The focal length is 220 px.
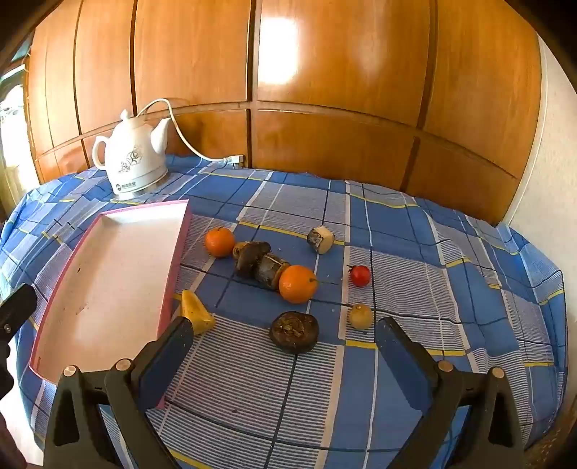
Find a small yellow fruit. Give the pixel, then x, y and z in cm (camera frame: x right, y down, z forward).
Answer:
(361, 316), at (7.9, 6.5, 21.0)

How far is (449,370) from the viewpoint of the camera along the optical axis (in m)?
0.056

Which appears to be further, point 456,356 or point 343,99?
point 343,99

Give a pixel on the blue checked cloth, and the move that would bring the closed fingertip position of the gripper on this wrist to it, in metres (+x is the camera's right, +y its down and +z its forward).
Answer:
(397, 224), offset (0.209, -0.088, 0.241)

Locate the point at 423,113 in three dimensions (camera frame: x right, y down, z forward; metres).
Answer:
(0.309, -0.307, 0.346)

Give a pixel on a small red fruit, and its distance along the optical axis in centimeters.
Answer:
(360, 275), 25.5 centimeters

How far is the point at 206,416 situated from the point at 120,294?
18.0cm

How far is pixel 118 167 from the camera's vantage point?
0.348 meters

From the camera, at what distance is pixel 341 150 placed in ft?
1.515

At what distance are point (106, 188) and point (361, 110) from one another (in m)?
0.660

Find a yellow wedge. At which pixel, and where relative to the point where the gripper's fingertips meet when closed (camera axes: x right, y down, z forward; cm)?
[197,312], offset (-8.2, 2.0, 6.1)

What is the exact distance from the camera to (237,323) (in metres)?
0.218

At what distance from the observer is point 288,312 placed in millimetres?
209

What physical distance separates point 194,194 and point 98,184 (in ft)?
1.175

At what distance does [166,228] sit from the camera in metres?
0.315

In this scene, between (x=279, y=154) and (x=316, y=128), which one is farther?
(x=279, y=154)

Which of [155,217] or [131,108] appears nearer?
[155,217]

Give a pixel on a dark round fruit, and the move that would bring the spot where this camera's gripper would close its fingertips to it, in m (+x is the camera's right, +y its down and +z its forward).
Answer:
(295,332), offset (0.009, 0.036, 0.061)

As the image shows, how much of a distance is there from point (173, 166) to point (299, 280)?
1.681ft

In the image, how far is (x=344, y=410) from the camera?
0.153 meters

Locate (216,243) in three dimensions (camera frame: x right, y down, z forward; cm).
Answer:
(-8.4, -1.0, 27.0)

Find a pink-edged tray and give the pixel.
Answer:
[177,260]

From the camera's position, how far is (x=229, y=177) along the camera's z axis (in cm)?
46.7
